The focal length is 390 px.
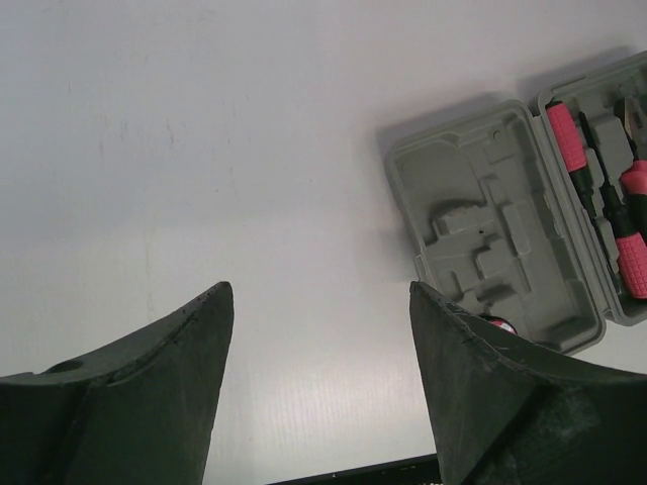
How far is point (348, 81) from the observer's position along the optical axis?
30.7 cm

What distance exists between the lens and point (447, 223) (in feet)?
0.961

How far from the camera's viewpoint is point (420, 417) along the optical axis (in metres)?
0.309

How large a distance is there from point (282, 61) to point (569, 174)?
0.242 meters

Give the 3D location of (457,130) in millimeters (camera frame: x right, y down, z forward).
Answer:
(99, -85, 296)

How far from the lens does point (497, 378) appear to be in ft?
0.247

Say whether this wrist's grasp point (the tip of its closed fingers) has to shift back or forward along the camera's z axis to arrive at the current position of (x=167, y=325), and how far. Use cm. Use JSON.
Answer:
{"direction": "back", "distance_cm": 4.9}

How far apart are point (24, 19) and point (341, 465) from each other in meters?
0.398

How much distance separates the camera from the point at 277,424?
294mm

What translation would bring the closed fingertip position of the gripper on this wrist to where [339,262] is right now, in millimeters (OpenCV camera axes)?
(12, -4, 154)

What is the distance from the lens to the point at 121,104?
0.283 m

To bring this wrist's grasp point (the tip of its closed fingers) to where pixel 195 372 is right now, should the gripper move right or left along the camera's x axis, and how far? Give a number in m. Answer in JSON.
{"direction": "left", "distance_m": 0.033}

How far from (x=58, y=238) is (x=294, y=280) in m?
0.170

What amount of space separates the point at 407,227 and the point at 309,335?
11.1 cm

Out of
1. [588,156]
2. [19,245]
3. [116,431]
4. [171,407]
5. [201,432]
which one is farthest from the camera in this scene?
[588,156]

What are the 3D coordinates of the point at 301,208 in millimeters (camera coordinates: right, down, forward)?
(-19, -26, 300)

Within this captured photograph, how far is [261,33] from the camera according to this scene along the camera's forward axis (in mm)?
298

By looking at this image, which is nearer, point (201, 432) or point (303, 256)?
point (201, 432)

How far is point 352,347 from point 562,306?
0.178 metres

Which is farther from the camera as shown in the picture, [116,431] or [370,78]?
[370,78]

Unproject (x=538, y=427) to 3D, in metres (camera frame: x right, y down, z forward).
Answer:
(0.033, 0.029, 0.061)

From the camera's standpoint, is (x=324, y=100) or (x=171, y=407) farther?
(x=324, y=100)

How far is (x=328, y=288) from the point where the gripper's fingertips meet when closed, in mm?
153

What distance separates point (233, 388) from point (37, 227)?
17.9 cm

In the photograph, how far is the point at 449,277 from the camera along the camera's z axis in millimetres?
306

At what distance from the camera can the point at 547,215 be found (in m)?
0.310

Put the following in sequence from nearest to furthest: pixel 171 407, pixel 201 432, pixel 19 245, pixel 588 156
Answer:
pixel 171 407 < pixel 201 432 < pixel 19 245 < pixel 588 156
